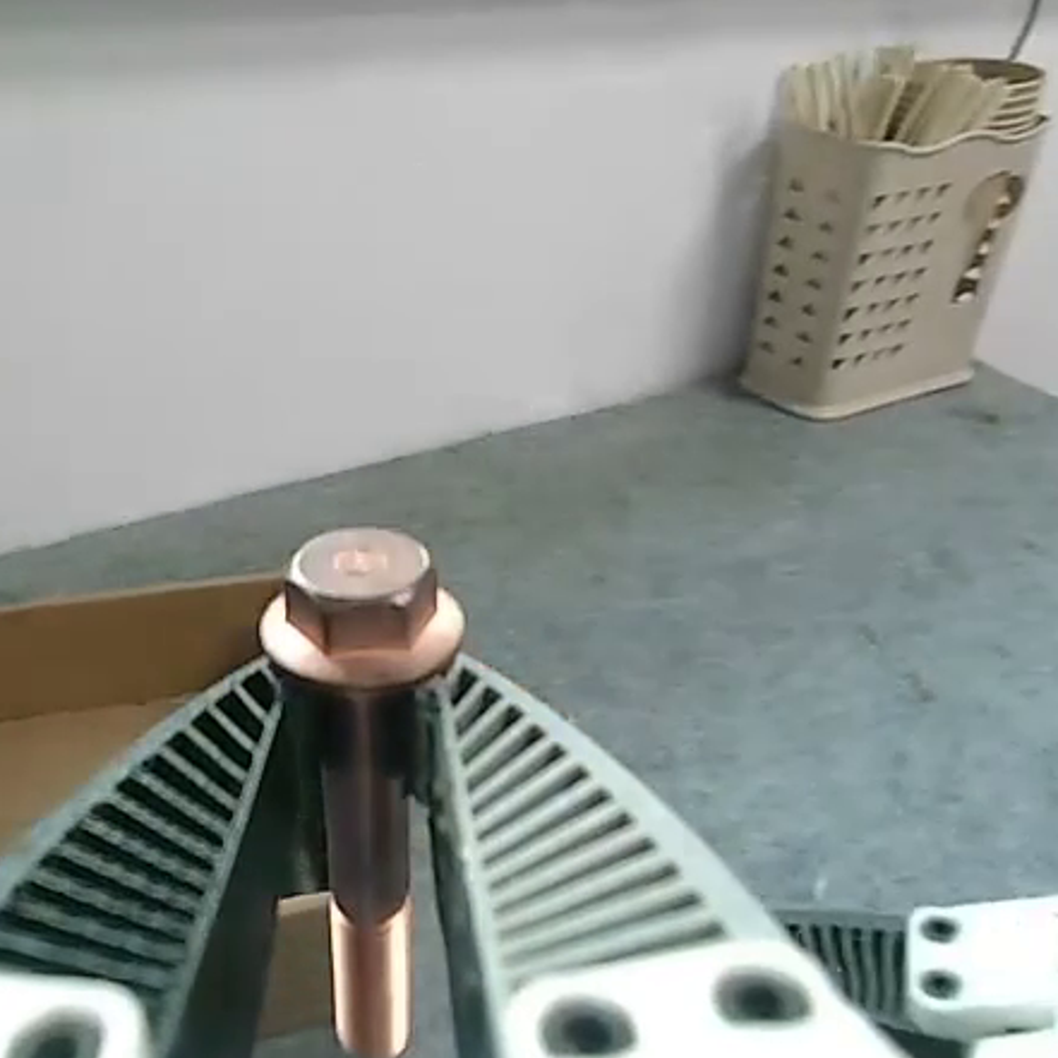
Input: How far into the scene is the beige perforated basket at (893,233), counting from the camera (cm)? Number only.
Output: 58.5
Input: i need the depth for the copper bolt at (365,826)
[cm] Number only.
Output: 12.1
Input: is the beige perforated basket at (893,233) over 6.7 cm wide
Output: Yep.
